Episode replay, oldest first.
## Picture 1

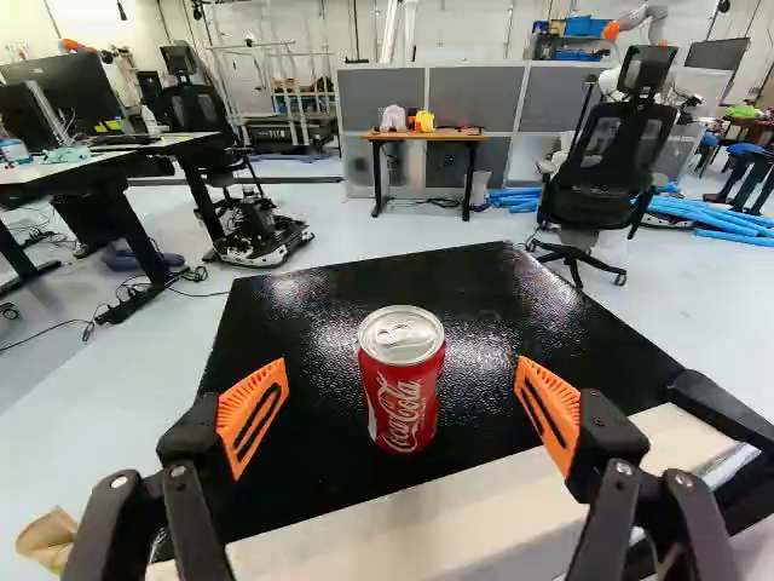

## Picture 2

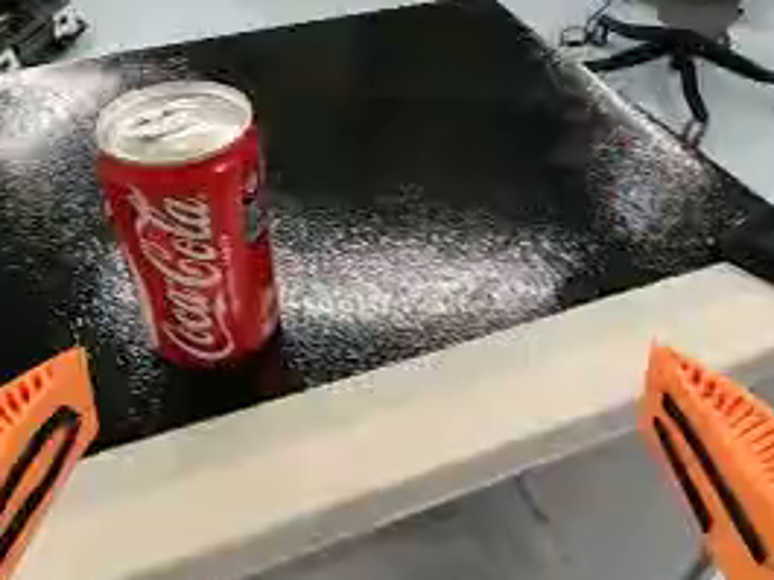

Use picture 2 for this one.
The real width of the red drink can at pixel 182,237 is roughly 0.05 metres.
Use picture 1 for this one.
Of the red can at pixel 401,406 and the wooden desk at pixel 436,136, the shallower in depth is the red can.
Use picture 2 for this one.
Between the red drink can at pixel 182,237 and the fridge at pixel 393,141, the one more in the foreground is the red drink can.
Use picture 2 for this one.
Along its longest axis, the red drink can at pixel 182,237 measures 0.11 metres.
